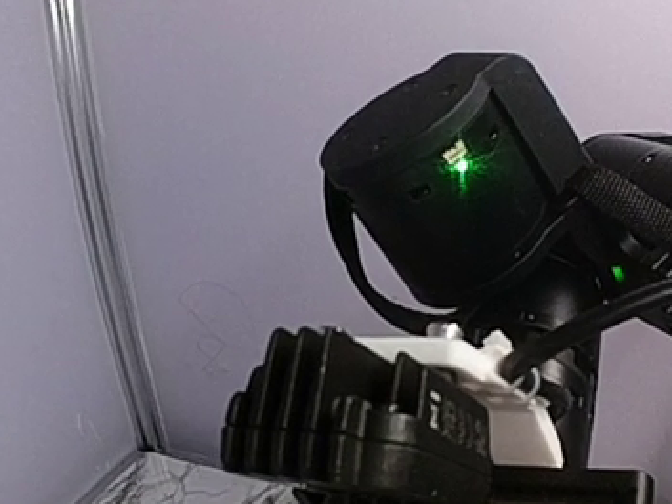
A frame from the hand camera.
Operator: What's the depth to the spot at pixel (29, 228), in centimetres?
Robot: Close to 72.3 centimetres.
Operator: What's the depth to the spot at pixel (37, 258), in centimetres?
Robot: Close to 73.8 centimetres.
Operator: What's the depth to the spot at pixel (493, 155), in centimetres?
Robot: Close to 18.5 centimetres.
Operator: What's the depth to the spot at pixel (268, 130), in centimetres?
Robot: Close to 69.2 centimetres.
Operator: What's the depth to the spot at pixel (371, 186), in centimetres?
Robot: Close to 18.6 centimetres.
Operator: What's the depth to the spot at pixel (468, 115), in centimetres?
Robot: Close to 17.8 centimetres.
